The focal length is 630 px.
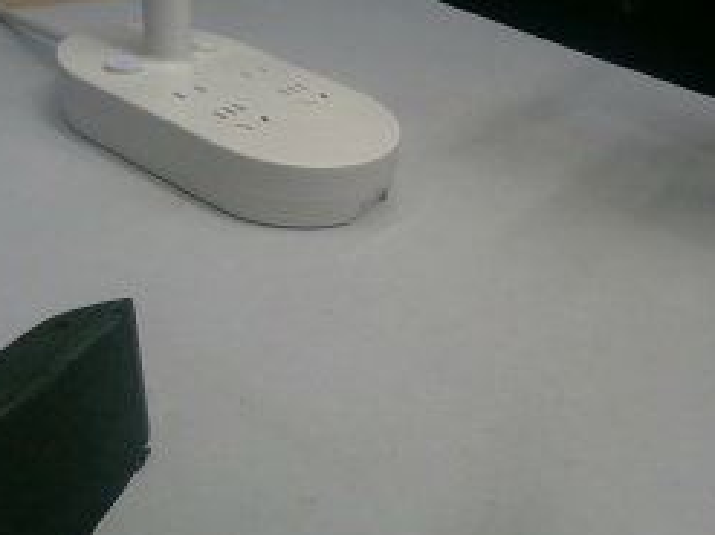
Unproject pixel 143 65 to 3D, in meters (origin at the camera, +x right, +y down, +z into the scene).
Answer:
(-0.100, -0.095, 0.302)

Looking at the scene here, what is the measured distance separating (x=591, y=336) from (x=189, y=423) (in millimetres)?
153

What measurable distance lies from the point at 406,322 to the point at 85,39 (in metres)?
0.223

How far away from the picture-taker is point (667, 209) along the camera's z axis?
339 millimetres

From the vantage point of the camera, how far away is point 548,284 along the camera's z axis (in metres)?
0.266

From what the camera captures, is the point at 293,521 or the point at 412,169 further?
the point at 412,169

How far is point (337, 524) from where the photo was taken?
16.4cm

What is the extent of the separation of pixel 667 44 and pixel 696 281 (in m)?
0.385

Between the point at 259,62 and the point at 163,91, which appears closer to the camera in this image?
the point at 163,91

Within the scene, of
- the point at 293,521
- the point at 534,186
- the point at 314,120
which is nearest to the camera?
the point at 293,521

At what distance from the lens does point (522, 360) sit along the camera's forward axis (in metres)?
0.225

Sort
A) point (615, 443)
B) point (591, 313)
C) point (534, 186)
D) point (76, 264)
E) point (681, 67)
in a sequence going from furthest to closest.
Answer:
point (681, 67) → point (534, 186) → point (591, 313) → point (76, 264) → point (615, 443)

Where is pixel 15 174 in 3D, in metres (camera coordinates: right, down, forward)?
(-0.142, -0.038, 0.269)

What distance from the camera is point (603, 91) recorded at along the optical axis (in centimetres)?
47.8

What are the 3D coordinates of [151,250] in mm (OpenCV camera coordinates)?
(-77, -6, 243)

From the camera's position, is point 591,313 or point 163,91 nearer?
point 591,313

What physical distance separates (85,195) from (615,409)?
0.222 meters

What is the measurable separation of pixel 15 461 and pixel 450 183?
27.5 cm

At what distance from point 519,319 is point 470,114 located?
0.195 metres

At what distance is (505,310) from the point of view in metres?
0.247

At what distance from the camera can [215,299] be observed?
8.92 inches

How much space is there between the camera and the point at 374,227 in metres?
0.280

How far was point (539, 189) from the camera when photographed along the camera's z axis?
1.094 feet
